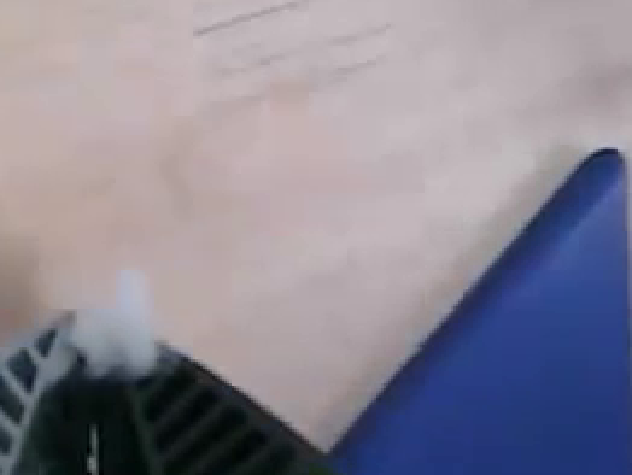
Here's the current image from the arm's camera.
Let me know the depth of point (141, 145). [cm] The depth is 13.3 cm.
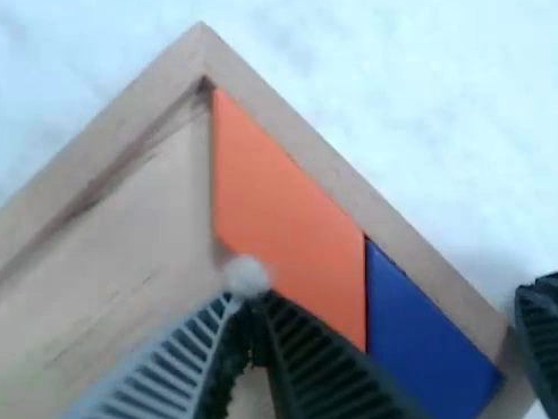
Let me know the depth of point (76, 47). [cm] The depth is 12.4 cm.
